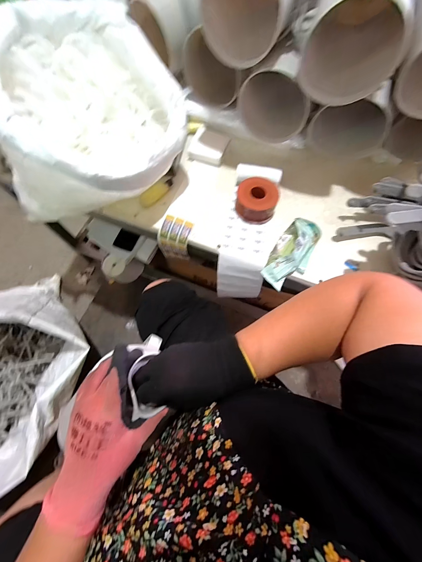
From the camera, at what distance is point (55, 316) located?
2.252ft

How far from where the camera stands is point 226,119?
0.62 meters

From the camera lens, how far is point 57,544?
0.22 metres

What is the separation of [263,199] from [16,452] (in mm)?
1020

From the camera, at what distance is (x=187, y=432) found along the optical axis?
25.0cm

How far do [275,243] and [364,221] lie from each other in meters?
0.22

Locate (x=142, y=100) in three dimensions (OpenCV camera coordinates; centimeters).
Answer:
(-15.9, -41.5, 52.7)

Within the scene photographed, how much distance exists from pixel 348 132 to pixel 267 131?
217 mm

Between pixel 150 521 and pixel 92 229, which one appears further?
pixel 92 229

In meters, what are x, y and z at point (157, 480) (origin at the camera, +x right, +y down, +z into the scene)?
(-0.054, 0.203, 0.232)

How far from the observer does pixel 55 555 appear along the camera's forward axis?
0.22 meters

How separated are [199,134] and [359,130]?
42.6 centimetres

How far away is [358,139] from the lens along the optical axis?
618mm

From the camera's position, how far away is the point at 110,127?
520mm

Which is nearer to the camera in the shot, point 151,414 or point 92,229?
point 151,414

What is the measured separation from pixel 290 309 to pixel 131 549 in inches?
10.54

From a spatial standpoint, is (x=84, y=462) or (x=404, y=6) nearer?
(x=84, y=462)

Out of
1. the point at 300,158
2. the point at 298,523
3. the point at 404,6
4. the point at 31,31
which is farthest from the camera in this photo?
the point at 300,158

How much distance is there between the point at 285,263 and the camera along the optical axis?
1.580ft

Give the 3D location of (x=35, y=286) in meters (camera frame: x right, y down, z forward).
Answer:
(-0.776, 0.024, 1.016)

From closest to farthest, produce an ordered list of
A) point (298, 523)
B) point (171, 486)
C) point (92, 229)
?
point (298, 523) → point (171, 486) → point (92, 229)

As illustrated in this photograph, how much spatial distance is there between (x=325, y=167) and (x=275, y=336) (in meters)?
0.62

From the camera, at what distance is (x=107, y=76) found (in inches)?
19.35
